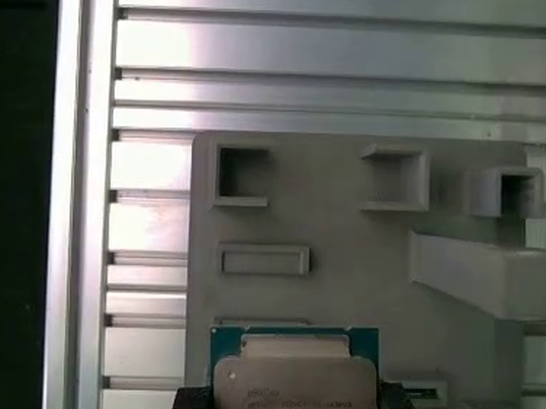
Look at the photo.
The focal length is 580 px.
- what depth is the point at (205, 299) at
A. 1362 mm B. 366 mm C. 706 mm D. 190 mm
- B.
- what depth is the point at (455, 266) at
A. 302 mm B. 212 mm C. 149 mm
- A.
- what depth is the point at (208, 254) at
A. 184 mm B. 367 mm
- B.
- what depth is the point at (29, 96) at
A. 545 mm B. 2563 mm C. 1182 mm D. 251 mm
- C.
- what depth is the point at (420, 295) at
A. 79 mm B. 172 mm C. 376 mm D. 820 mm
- C.
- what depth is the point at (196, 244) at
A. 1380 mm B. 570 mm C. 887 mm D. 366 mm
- D.
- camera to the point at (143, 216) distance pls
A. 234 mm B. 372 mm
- B.
